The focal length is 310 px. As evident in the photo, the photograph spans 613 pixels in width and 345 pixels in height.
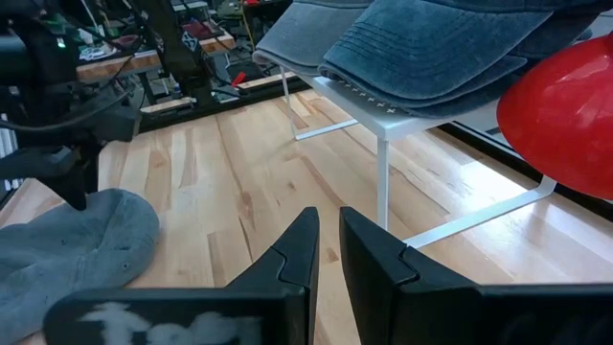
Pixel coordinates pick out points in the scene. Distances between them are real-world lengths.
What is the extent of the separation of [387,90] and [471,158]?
0.30 m

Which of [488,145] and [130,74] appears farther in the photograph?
[130,74]

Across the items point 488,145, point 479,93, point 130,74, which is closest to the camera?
point 479,93

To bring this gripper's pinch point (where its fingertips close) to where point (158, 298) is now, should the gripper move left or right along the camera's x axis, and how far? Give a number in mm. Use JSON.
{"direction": "left", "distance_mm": 26}

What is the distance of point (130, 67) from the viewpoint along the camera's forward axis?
5.292 ft

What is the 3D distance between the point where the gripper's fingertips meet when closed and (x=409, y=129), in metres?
0.16

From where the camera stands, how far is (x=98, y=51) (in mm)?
1767

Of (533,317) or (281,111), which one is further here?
(281,111)

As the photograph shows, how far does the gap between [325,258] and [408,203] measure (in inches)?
5.24

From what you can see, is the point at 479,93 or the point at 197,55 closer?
the point at 479,93

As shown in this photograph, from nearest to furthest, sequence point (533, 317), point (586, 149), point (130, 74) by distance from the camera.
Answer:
point (533, 317)
point (586, 149)
point (130, 74)

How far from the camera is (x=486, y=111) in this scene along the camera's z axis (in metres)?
0.26

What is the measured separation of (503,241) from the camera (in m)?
0.32

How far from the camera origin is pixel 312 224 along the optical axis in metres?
0.09

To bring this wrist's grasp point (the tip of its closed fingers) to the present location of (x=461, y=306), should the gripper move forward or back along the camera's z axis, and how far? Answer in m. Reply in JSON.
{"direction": "back", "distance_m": 0.070}

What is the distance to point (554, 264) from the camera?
292mm

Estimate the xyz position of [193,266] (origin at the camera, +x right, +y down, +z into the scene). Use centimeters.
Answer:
(-12.5, 10.8, 35.2)

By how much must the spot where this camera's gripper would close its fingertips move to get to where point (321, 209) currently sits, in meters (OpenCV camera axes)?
(0.012, 0.030, 0.297)

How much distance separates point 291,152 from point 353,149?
106 mm

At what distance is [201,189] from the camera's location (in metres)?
0.48

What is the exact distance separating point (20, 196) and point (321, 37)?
0.59m

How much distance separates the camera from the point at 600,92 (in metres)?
0.18

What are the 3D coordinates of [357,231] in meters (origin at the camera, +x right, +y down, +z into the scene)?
(0.015, 0.016, 0.084)

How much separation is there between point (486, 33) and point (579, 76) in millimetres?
64

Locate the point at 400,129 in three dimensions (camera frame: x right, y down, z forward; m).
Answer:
(0.074, -0.032, 0.238)

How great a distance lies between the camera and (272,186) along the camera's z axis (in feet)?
1.52

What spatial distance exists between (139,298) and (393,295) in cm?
4.5
